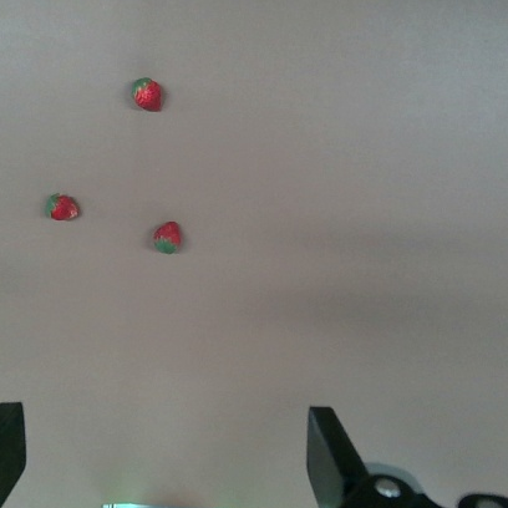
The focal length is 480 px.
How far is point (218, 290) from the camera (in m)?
0.61
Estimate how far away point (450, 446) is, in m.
0.68
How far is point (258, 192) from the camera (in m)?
0.58
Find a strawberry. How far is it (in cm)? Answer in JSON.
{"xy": [145, 87], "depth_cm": 52.5}
